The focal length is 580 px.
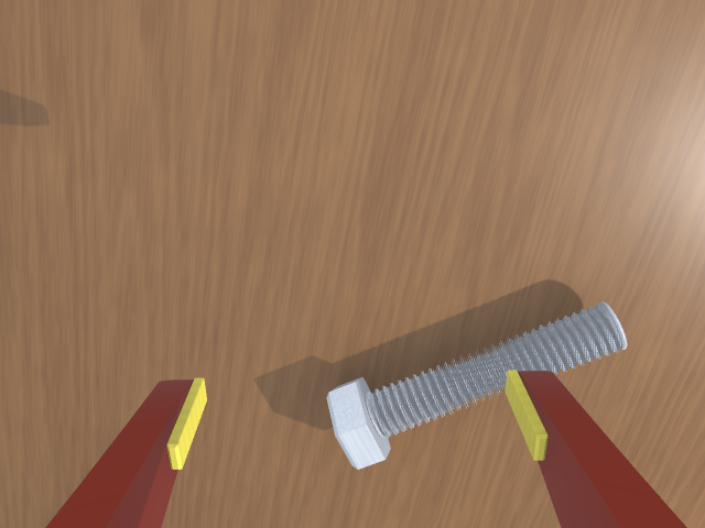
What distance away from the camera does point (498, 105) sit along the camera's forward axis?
202 mm

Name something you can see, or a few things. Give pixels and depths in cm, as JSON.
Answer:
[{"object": "bolt", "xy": [443, 392], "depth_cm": 22.2}]

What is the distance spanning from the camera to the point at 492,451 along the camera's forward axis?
26.1 centimetres

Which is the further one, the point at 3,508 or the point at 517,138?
the point at 3,508

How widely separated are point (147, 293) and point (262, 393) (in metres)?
0.063

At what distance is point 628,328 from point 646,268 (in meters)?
0.027

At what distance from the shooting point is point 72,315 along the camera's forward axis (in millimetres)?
228

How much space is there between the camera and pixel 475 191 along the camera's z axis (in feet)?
0.701

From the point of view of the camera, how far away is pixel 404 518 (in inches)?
10.85

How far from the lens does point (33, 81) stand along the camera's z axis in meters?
0.194

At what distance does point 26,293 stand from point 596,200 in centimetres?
21.8

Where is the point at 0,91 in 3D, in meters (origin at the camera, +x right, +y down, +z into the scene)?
(-0.117, -0.058, 0.195)

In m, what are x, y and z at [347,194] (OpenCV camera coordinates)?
(-0.002, -0.025, 0.212)

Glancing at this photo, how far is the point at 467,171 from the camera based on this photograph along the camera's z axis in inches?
8.29

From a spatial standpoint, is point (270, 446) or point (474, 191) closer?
point (474, 191)

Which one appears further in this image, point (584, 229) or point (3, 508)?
point (3, 508)

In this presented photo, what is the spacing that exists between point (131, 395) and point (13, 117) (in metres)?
0.117

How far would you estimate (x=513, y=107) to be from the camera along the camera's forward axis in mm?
202
